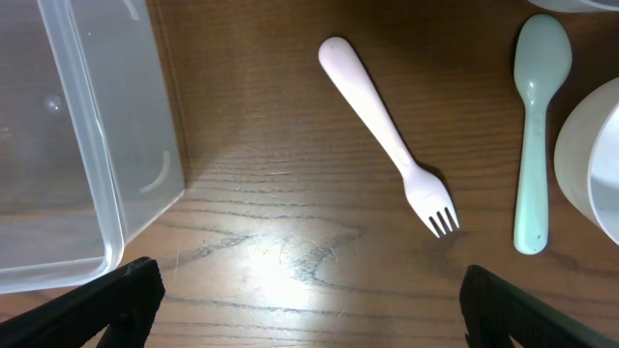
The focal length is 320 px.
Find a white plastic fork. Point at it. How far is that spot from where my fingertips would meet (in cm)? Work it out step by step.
Where the fingertips would meet: pixel (306, 288), depth ≈ 9.5 cm
White plastic fork: pixel (428, 197), depth ≈ 21.6 cm
Forward = object depth - fingertip depth = 21.6 - 9.5 = 12.1 cm
Right of the fingertips ≈ 8.5 cm
Down from the fingertips ≈ -1.8 cm
Straight-line distance = √(forward² + right² + down²) = √(12.1² + 8.5² + (-1.8)²) = 14.9 cm
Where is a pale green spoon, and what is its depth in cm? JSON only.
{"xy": [543, 64], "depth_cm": 19.2}
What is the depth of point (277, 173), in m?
0.229
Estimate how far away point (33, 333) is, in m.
0.058
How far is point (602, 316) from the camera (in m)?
0.236
